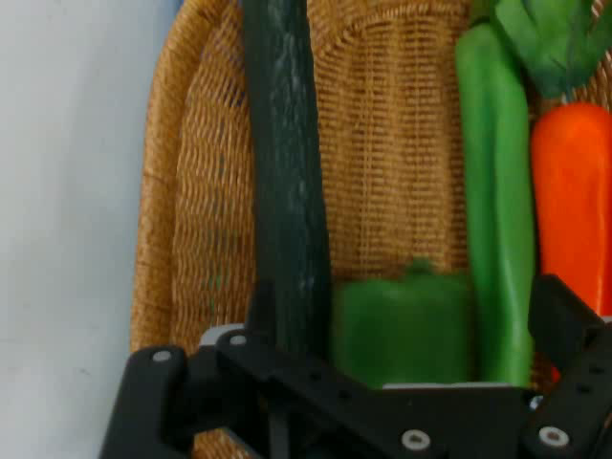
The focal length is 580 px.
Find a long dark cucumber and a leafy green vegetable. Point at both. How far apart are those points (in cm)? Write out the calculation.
Long dark cucumber: at (285, 191), depth ≈ 28.6 cm
Leafy green vegetable: at (555, 39), depth ≈ 27.8 cm
Offset across the image ≈ 14.7 cm
Depth offset = 28.6 - 27.8 = 0.8 cm
Total distance = √(offset across the image² + depth offset²) = √(14.7² + 0.8²) = 14.7 cm
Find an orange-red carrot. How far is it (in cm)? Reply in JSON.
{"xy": [574, 201], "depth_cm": 27.2}
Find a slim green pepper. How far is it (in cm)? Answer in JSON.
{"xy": [496, 191], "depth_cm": 28.7}
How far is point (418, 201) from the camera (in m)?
0.325
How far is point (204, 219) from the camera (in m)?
0.327
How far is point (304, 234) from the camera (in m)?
0.285
